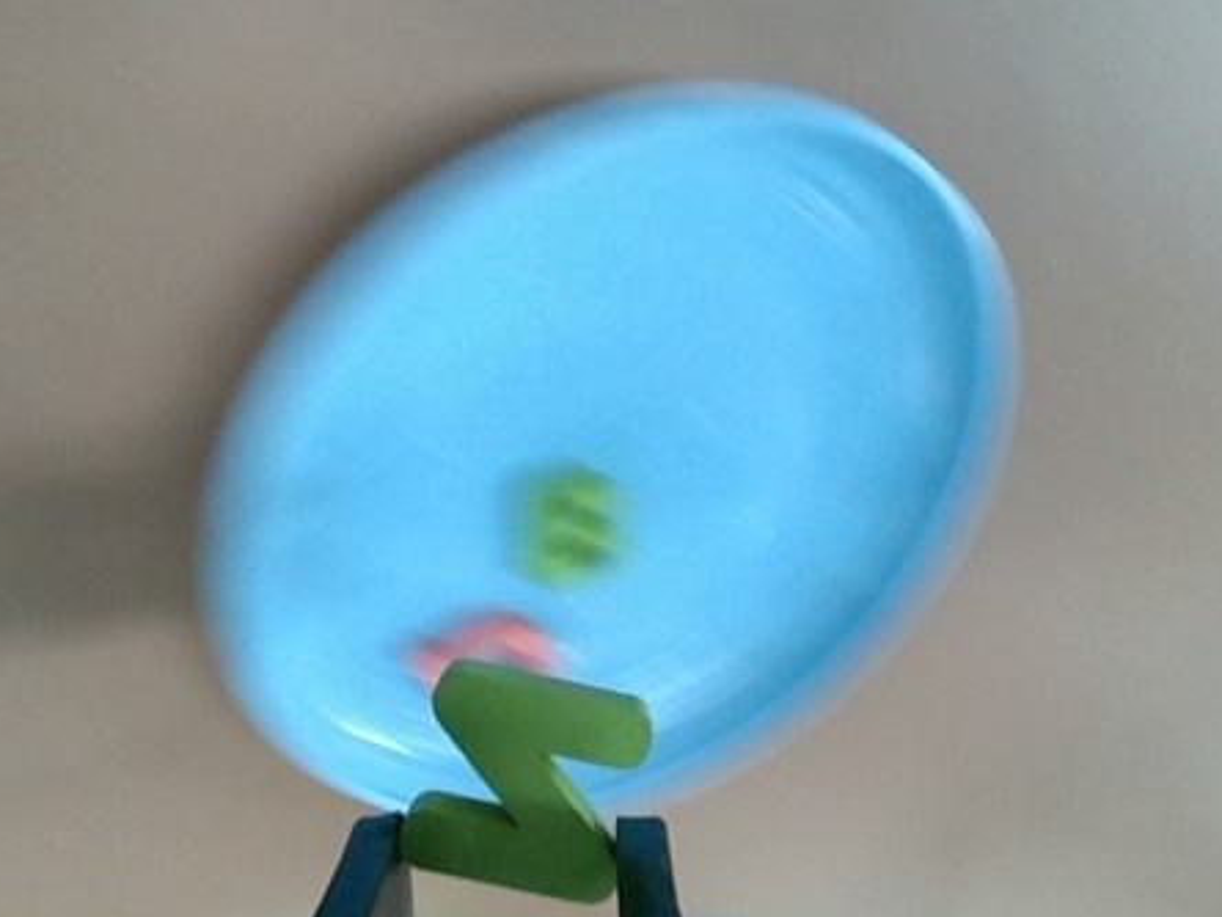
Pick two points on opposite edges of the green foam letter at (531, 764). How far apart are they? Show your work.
Real span ≈ 3.1 cm
Edges: (503, 886), (553, 674)
Apparent span = √((553 - 503)² + (886 - 674)²) = 218 px
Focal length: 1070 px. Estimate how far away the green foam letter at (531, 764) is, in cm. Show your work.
Depth = focal length · real span / apparent span = 1070 · 3.1 / 218 = 15.2 cm
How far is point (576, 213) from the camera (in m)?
0.218
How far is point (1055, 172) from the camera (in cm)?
27.5
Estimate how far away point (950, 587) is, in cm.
35.5
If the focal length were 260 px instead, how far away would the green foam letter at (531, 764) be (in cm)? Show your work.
Depth = focal length · real span / apparent span = 260 · 3.1 / 218 = 3.7 cm
